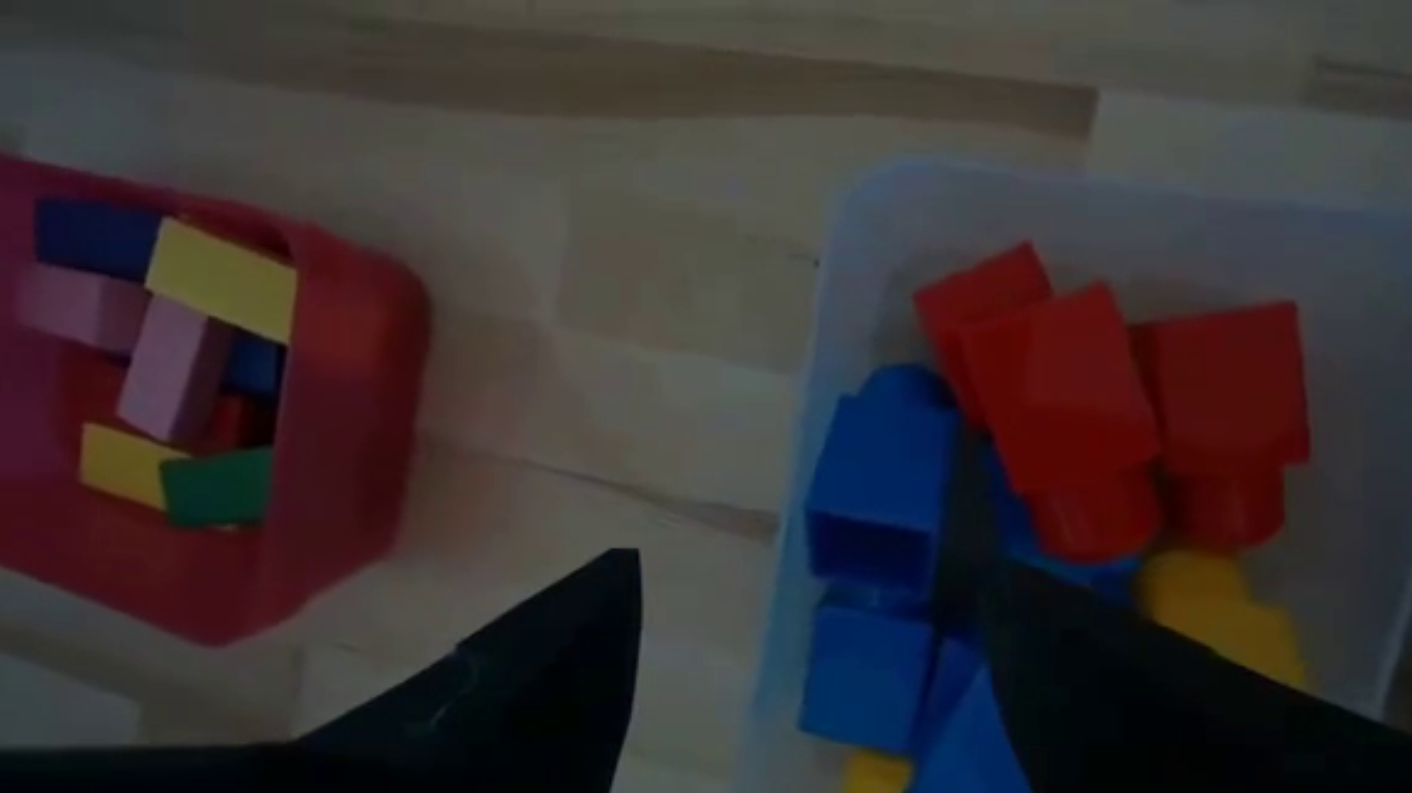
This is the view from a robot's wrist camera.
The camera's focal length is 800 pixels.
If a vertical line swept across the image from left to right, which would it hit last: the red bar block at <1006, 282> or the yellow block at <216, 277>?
The red bar block.
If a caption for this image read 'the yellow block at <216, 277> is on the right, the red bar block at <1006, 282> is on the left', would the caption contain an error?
Yes.
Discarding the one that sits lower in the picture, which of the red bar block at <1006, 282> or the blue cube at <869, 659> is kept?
The red bar block.
